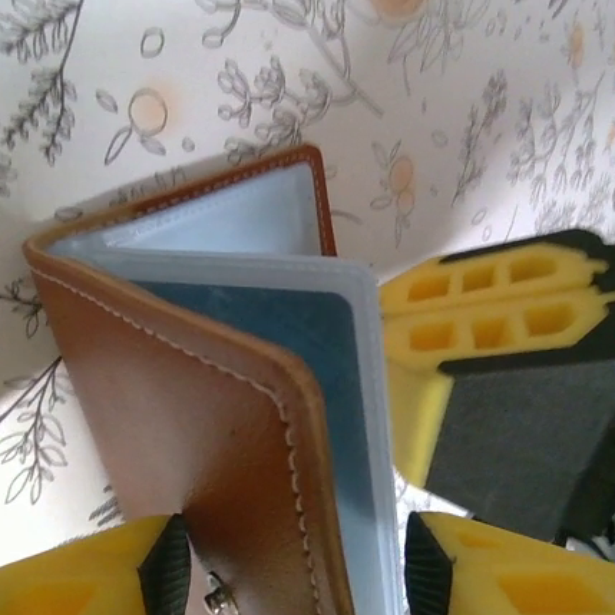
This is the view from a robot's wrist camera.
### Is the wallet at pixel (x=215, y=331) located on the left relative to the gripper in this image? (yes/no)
yes

